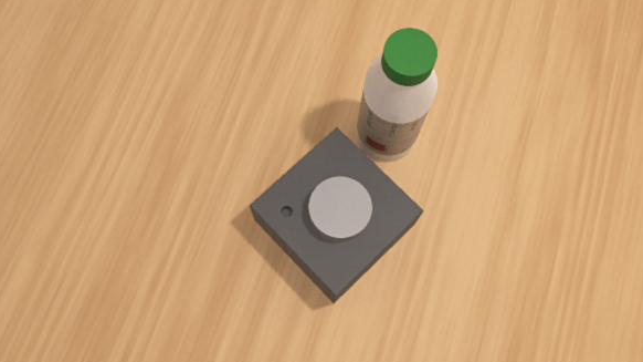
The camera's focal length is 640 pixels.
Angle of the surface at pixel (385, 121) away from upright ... 0 degrees
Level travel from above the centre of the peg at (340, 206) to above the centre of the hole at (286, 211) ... 3.4 cm
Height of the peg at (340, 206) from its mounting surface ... 1.2 cm
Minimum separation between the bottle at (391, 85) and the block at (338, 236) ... 1.2 cm
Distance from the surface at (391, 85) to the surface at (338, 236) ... 9.8 cm
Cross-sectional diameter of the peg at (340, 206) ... 4.0 cm
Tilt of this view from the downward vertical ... 17 degrees
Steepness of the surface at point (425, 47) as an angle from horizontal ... 0 degrees
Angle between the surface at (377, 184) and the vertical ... 90 degrees
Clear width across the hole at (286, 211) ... 0.8 cm
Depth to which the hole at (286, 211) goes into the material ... 0.6 cm
